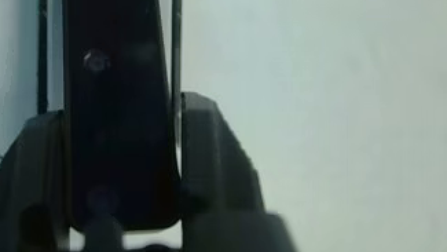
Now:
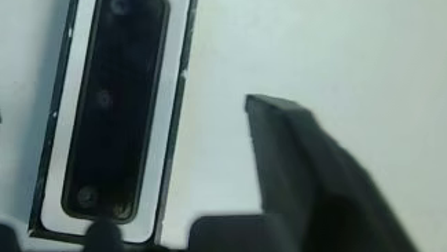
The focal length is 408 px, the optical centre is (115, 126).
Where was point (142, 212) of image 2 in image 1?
hidden
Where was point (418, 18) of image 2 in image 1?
out of view
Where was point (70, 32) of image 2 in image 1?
out of view
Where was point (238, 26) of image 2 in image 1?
out of view
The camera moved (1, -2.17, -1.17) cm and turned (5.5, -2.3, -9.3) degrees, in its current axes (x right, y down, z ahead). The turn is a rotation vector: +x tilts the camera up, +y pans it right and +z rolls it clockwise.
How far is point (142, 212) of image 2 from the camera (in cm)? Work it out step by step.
Same point in image 1: hidden, so can't triangulate
Estimated depth: about 15.4 cm
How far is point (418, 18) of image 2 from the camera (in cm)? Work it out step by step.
Same point in image 1: out of view, so can't triangulate
Estimated depth: about 20.9 cm
